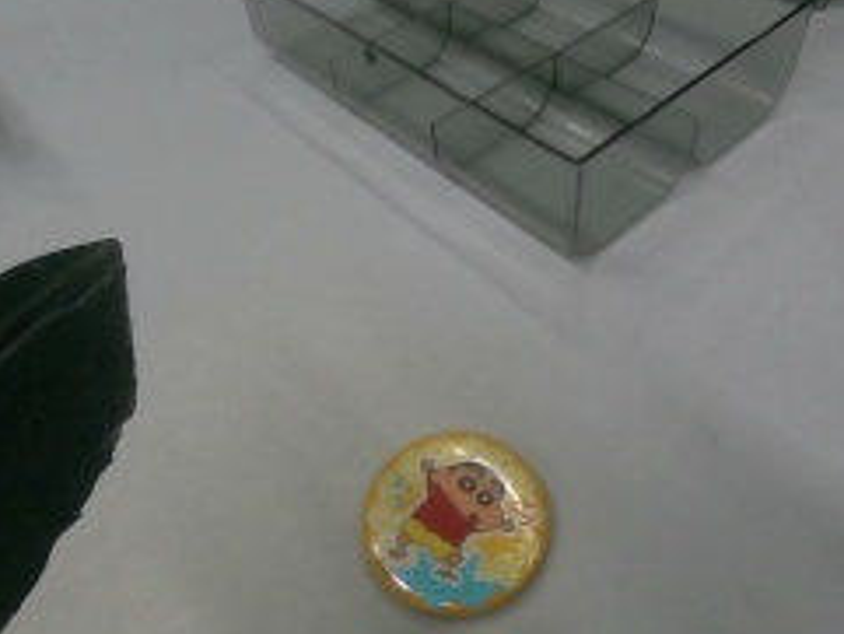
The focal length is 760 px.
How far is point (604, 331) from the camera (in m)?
0.219
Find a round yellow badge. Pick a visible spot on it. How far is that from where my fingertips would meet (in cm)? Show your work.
Where the fingertips would meet: pixel (482, 271), depth ~ 11.2 cm
Round yellow badge: pixel (457, 530), depth ~ 17.5 cm
Forward = object depth - fingertip depth = 17.5 - 11.2 = 6.3 cm
Right of the fingertips ~ -0.1 cm
Down from the fingertips ~ 6.3 cm
Straight-line distance = sqrt(forward**2 + right**2 + down**2) = sqrt(6.3**2 + (-0.1)**2 + 6.3**2) = 8.9 cm
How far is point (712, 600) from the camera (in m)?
0.165
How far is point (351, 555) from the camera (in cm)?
17.9
